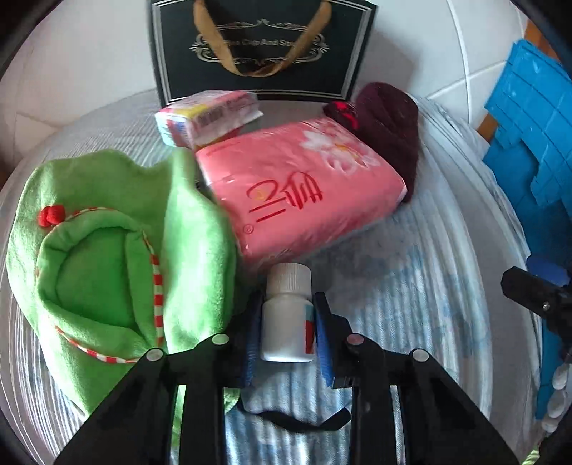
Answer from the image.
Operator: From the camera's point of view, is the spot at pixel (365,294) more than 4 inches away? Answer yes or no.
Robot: Yes.
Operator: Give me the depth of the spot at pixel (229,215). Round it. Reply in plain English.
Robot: That's 4 inches.
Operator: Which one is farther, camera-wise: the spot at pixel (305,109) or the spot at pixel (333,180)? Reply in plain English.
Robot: The spot at pixel (305,109), I'd say.
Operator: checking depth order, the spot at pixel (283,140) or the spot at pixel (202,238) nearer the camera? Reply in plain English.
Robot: the spot at pixel (202,238)
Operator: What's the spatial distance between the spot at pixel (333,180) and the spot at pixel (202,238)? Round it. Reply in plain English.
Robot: About 3 inches apart.
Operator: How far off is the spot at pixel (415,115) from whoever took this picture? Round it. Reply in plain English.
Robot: That's 9 inches.
